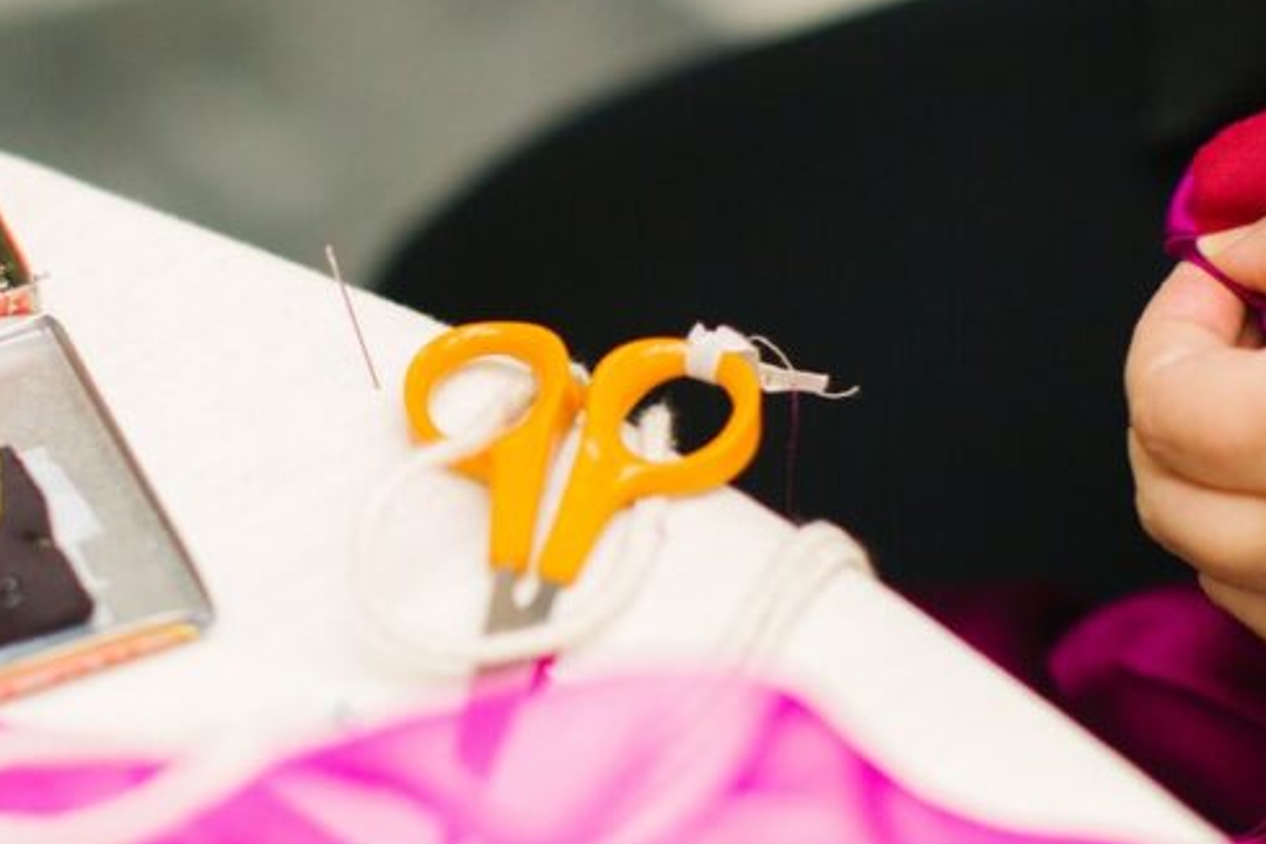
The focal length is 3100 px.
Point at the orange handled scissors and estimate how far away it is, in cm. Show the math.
Location: (596, 451)
Edge pixels: (454, 472), (759, 381)
Size in pixels = √((759 - 454)² + (472 - 381)²) = 318 px
True size ≈ 5.7 cm
Distance = focal length · true size / size in pixels = 3100 · 5.7 / 318 = 55.6 cm
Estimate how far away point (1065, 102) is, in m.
0.76
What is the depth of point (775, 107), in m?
0.77
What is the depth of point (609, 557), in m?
0.55
